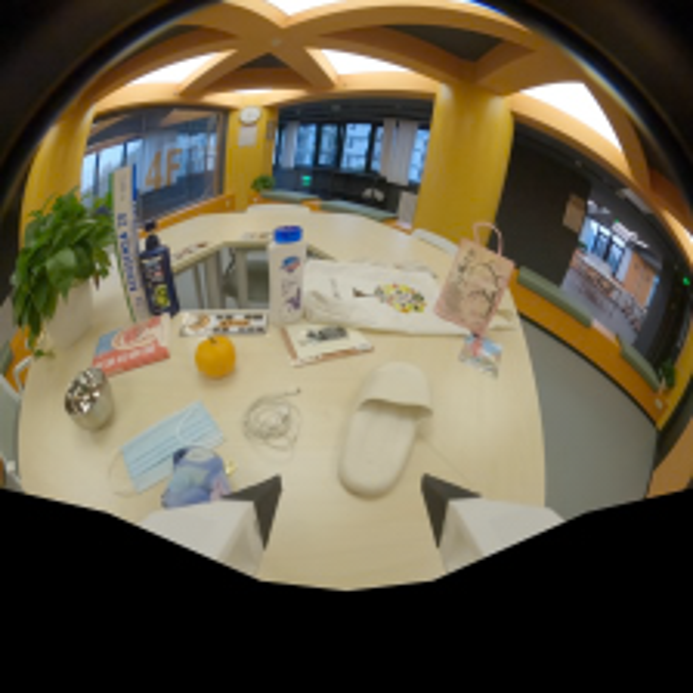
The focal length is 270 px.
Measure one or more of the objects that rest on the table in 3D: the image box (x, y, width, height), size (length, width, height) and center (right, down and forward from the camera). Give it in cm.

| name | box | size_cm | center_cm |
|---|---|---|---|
| beige slipper | [337, 362, 96, 133] | [22.0, 10.2, 5.2] | [5.7, 10.7, 37.3] |

